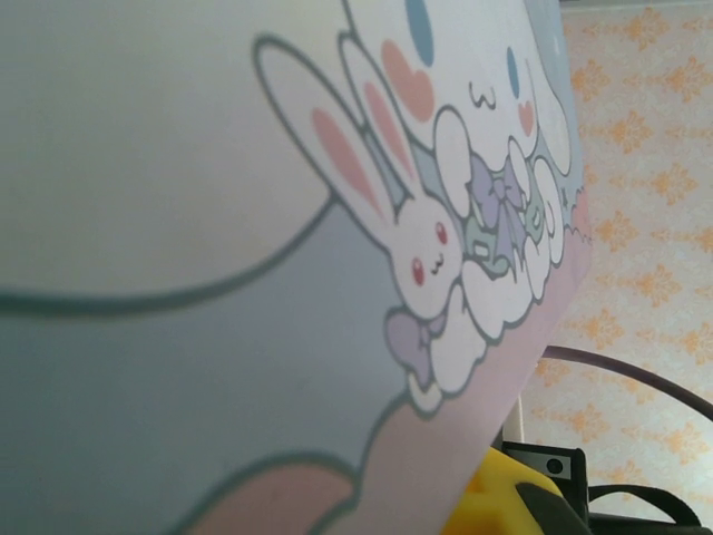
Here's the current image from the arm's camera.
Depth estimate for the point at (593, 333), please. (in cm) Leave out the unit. 63.3
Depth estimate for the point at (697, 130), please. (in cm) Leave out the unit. 59.1
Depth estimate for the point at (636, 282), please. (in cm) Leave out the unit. 61.6
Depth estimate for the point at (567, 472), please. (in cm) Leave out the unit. 17.3
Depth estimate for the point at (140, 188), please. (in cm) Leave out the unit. 3.8
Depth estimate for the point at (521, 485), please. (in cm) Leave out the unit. 6.2
